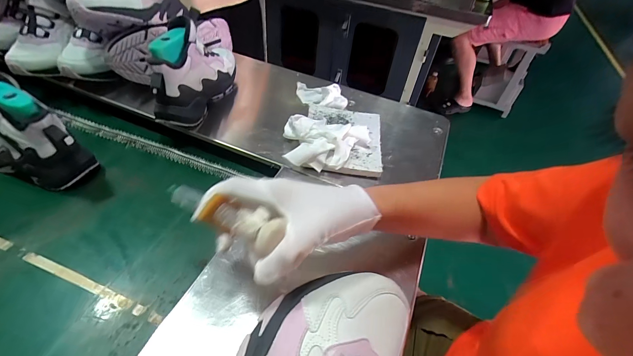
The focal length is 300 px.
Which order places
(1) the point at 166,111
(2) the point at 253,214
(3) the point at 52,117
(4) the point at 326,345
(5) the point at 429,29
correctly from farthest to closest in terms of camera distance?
(5) the point at 429,29
(1) the point at 166,111
(3) the point at 52,117
(2) the point at 253,214
(4) the point at 326,345

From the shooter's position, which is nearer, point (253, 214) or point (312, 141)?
point (253, 214)

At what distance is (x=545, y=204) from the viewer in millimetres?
269

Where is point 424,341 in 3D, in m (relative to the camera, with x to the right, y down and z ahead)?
(0.170, 0.257, 0.470)

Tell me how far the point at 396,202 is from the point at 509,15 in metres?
1.83

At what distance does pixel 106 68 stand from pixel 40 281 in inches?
15.20

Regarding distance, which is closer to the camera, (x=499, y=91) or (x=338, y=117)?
(x=338, y=117)

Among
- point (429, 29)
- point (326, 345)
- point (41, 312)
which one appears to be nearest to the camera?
point (326, 345)

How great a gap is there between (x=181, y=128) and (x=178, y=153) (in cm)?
4.3

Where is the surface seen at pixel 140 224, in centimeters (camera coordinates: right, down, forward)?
(-25.0, 6.7, 42.6)

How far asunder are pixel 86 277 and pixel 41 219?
0.414 ft

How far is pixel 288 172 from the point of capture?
47.3cm

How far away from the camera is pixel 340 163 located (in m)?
0.45

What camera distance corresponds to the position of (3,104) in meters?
0.38

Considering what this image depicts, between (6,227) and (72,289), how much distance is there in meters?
0.15

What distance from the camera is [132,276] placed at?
1.208 feet

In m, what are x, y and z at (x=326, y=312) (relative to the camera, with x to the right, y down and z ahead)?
(0.008, 0.106, 0.236)

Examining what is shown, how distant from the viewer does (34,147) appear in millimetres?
402

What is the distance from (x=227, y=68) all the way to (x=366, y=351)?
535 millimetres

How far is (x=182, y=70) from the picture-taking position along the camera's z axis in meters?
0.46

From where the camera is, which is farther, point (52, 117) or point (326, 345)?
point (52, 117)

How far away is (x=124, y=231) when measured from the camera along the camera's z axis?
0.42 metres

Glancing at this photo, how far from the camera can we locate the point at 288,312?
0.795 ft
